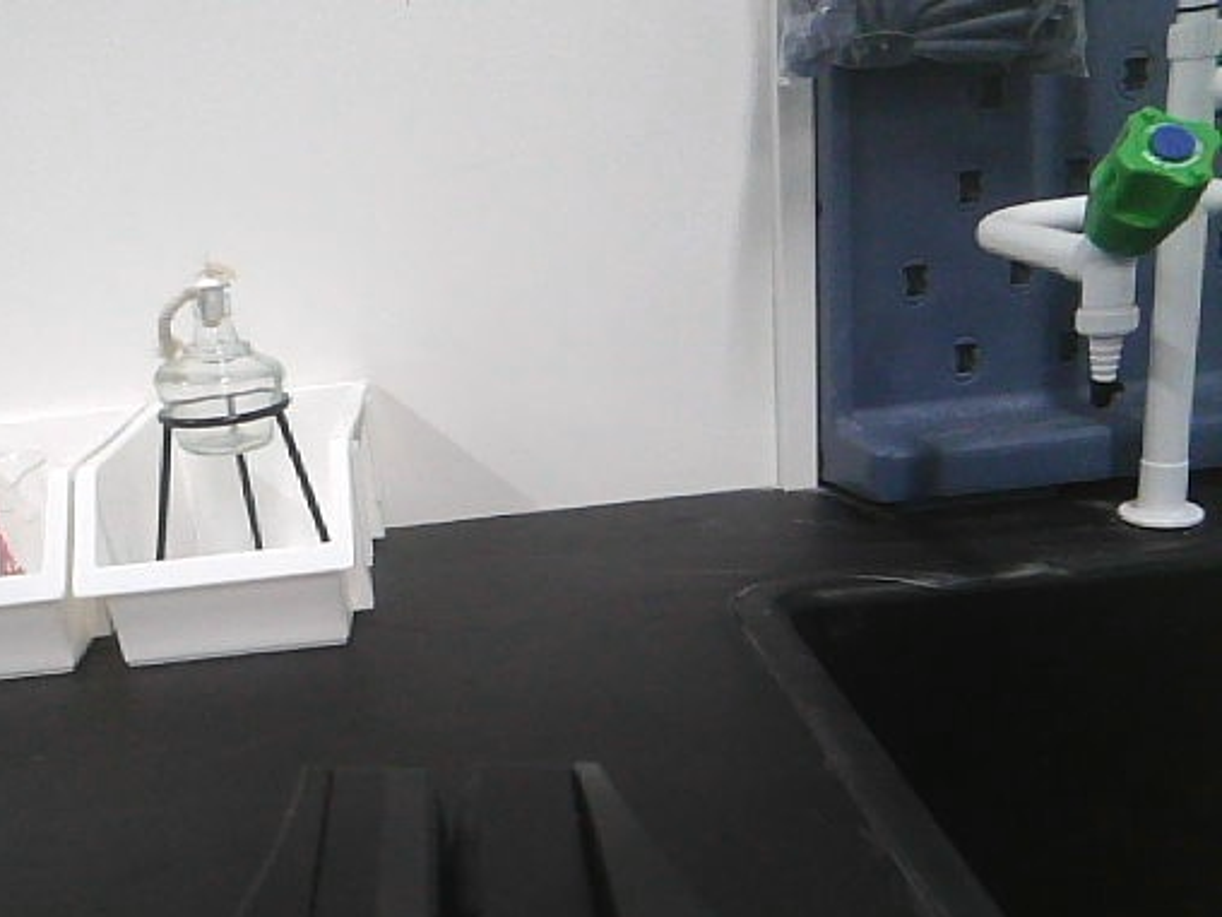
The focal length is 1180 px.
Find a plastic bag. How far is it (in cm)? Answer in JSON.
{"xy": [1047, 37], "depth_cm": 68.6}
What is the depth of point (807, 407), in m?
0.84
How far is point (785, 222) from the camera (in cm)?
80.5
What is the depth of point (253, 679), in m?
0.64
